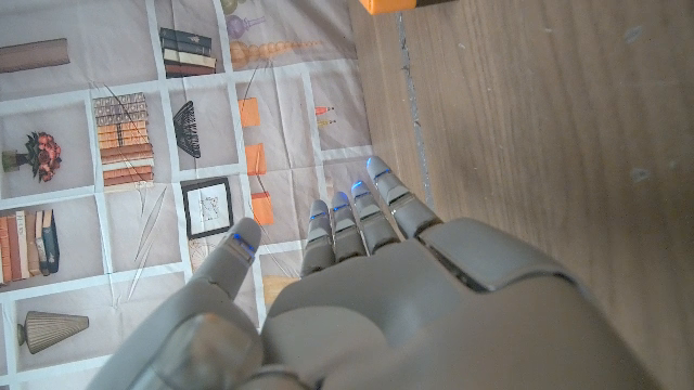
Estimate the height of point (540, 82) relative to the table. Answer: 0mm
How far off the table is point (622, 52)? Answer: 0mm
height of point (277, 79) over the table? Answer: 179mm
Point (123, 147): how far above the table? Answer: 515mm
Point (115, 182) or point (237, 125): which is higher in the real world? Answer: point (115, 182)
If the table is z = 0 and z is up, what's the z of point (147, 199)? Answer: 481mm
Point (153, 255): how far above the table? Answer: 487mm
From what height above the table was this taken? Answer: 112mm
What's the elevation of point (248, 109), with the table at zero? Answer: 252mm
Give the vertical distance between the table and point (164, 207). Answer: 452mm
